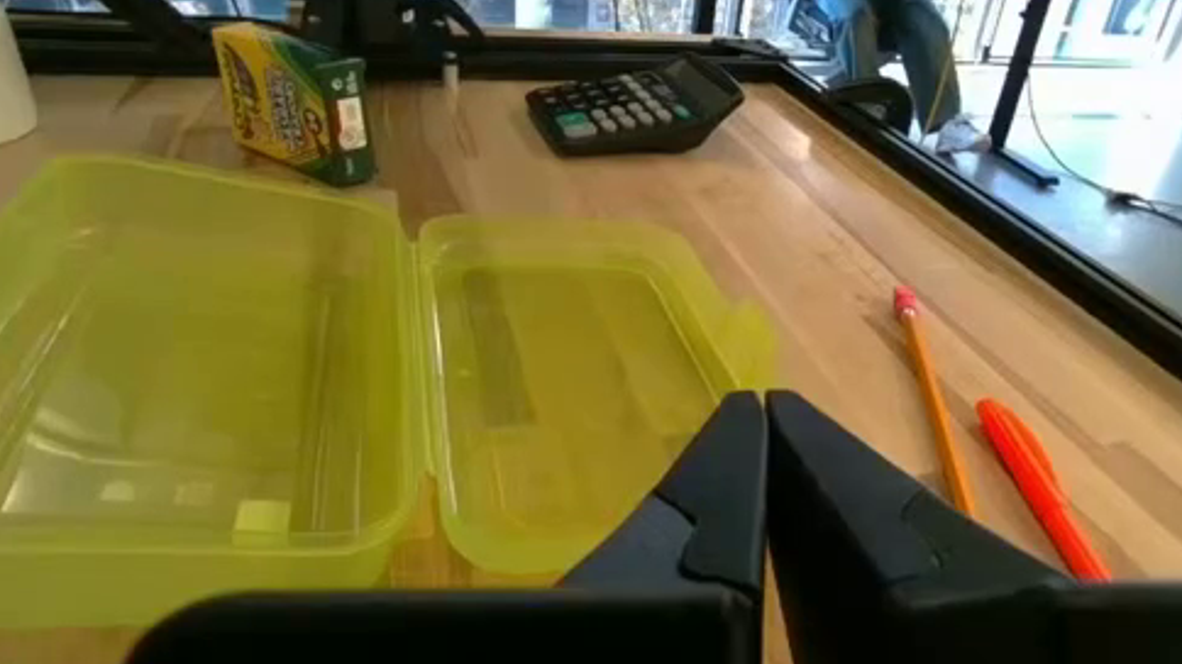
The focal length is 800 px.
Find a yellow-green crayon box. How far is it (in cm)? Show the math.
Position in the image: (294, 86)
Endpoints: (286, 34), (302, 172)
Size in the image = sqrt((302 - 286)^2 + (172 - 34)^2) = 139 px
Physical size ≈ 8.2 cm
Distance = focal length * physical size / size in the image = 800 * 8.2 / 139 = 47.2 cm
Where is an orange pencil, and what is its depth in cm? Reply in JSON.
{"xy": [907, 306], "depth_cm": 42.2}
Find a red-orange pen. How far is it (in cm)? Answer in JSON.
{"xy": [1014, 443], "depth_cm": 32.8}
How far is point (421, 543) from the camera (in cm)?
25.7
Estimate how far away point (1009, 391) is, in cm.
37.7
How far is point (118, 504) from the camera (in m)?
0.26
